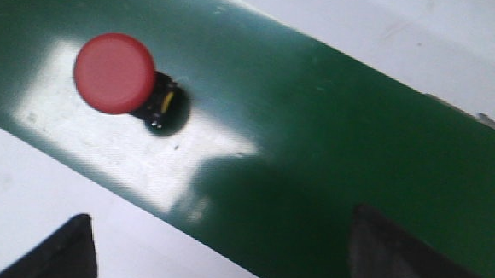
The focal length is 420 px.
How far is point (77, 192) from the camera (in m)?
0.332
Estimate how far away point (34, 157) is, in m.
0.336
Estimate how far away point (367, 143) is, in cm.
25.5
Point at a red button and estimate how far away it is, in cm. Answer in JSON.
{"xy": [114, 69], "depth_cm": 13.2}
